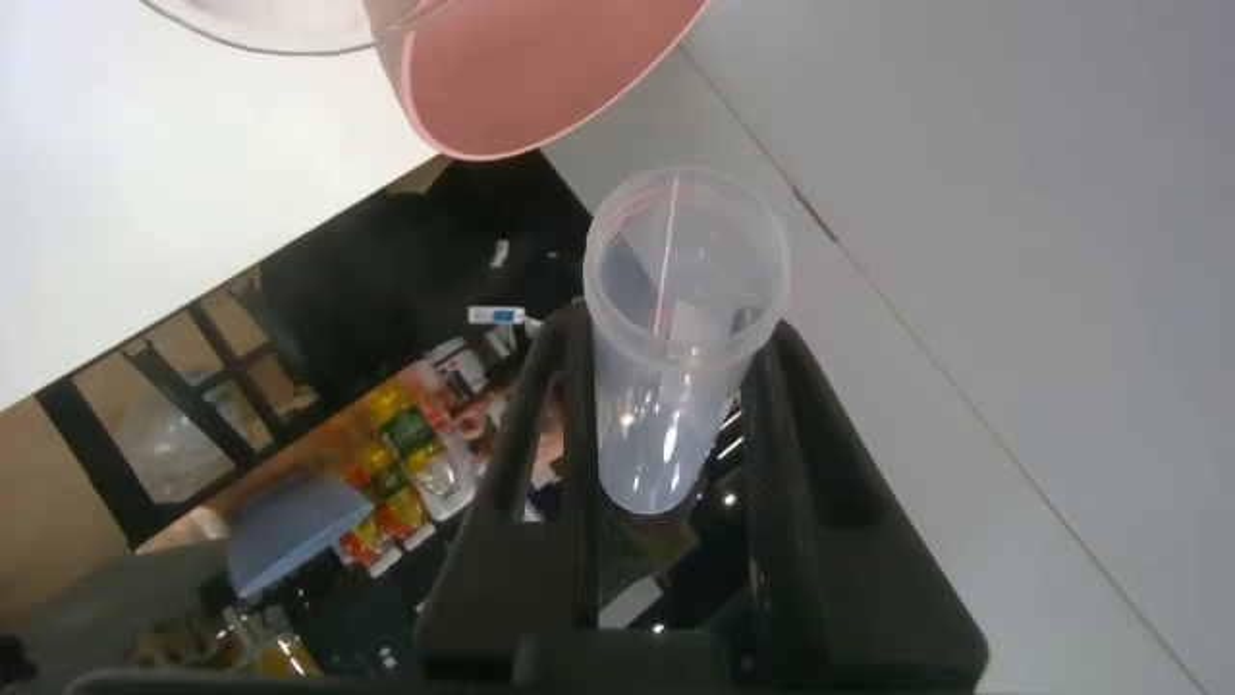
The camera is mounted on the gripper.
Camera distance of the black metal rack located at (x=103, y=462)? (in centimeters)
Somewhere near 73.9 centimetres.
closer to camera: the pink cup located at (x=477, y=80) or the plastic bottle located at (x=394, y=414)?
the pink cup
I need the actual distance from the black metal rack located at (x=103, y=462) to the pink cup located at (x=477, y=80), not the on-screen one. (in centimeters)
Roughly 77.3 centimetres in a straight line.
